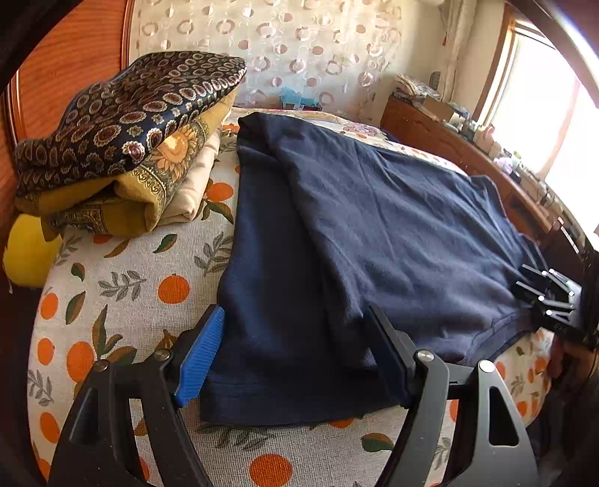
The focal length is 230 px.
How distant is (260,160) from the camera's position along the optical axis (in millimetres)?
213

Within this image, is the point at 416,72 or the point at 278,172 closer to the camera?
the point at 278,172

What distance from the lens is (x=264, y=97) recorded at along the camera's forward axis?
1670 millimetres

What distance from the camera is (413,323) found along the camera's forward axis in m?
0.126

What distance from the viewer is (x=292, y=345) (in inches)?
4.40

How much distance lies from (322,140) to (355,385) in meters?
0.232

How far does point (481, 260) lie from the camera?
7.36 inches

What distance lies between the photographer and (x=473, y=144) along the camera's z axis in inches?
47.40

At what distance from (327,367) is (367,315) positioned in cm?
3.4

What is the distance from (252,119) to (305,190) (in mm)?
153

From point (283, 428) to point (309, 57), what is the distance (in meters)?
2.174

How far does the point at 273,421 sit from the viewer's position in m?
0.087

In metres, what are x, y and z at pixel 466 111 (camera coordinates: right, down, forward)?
(1.466, -1.188, 1.278)

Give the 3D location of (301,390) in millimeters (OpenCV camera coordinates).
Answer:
(4, 68, 100)

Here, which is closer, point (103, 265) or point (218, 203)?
point (103, 265)

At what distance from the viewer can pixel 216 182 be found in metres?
0.195

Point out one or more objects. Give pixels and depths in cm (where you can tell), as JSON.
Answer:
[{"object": "navy blue garment", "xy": [374, 225], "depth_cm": 17.6}, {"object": "yellow cushion", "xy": [26, 255]}]

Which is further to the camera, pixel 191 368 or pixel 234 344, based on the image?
pixel 234 344
